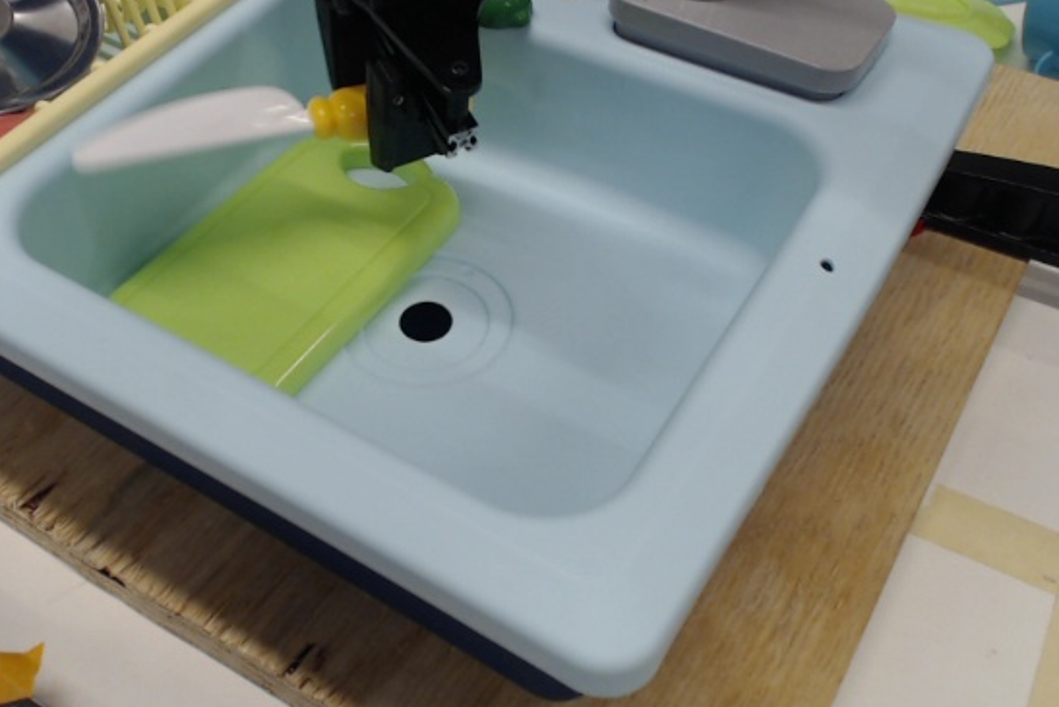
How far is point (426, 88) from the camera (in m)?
0.342
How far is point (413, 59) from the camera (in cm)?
33.9
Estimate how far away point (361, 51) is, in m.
0.395
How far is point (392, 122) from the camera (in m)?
0.350
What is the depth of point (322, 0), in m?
0.369
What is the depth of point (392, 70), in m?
0.341
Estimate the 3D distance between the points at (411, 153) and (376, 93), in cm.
3.5
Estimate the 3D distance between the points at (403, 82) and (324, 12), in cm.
5.1
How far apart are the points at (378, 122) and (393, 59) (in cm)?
2.0
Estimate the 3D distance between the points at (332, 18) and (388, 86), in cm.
5.0
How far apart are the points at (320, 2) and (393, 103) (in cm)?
5.3
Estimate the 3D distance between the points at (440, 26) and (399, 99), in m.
0.025
